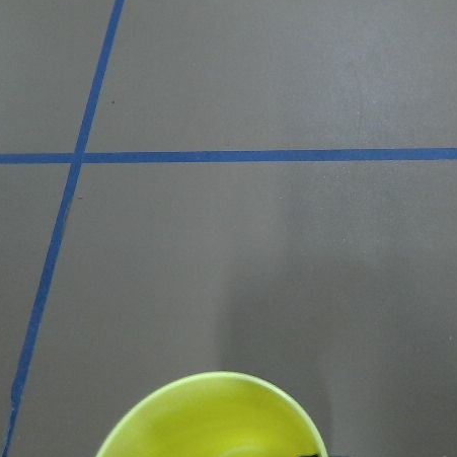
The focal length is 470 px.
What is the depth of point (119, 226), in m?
0.38
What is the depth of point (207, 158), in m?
0.39
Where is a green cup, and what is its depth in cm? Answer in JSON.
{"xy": [209, 424], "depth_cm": 21.2}
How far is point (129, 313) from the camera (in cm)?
35.2
